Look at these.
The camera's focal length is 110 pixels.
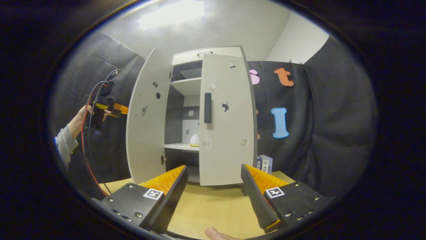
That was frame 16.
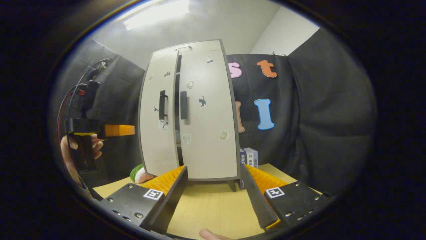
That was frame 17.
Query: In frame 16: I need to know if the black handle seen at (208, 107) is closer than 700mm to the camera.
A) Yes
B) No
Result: A) Yes
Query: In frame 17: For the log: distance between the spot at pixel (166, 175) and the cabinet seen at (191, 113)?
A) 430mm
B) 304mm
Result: A) 430mm
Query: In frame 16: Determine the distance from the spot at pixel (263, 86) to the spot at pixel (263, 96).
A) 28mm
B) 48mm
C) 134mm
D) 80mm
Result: C) 134mm
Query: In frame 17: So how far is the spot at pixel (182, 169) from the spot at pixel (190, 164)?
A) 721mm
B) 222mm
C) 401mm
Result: C) 401mm
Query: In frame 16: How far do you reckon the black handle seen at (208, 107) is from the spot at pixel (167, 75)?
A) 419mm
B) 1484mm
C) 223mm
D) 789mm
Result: A) 419mm
